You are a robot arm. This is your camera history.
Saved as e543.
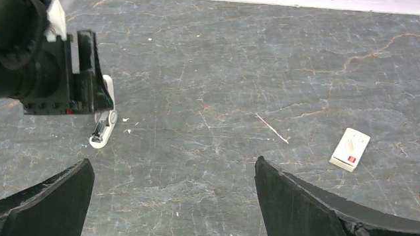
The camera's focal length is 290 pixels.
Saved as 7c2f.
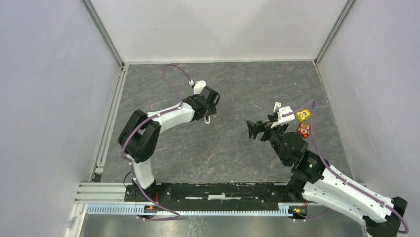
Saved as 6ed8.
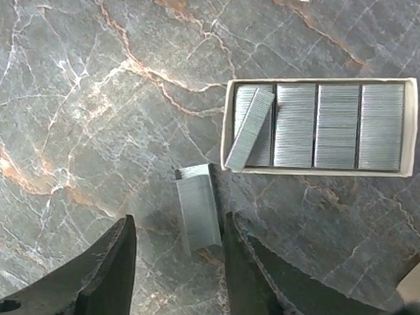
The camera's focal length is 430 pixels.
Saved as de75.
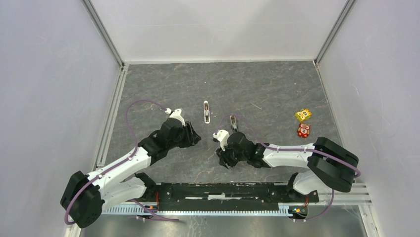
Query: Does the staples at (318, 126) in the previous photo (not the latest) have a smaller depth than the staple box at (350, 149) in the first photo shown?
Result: Yes
